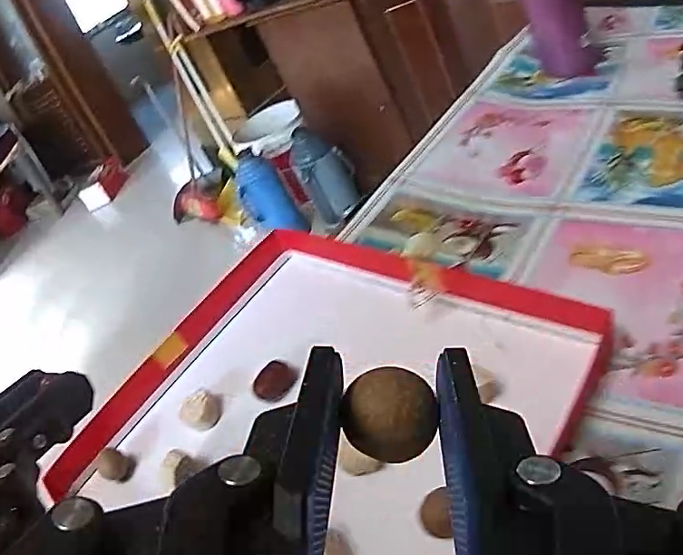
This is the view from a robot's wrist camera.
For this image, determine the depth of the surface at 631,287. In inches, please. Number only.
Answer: 11.7
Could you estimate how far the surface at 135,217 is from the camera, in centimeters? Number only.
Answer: 280.1
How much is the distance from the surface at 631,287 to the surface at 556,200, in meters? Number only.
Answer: 0.106
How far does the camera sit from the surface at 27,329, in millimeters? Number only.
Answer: 2398
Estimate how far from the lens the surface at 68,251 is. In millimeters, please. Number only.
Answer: 2889
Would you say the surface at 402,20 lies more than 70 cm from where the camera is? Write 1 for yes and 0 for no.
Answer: 1
